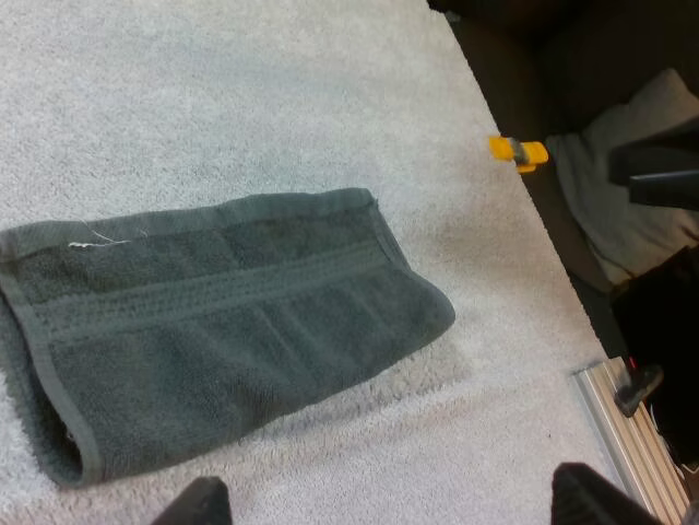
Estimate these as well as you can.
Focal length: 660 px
The camera depth at the orange clamp at (516, 149) is 0.723 metres.
The camera is separated from the long towel at (213, 317) by 0.376 metres.
From the camera's viewpoint, the closer of the surface at (407, 228) and the surface at (67, 278) is the surface at (67, 278).
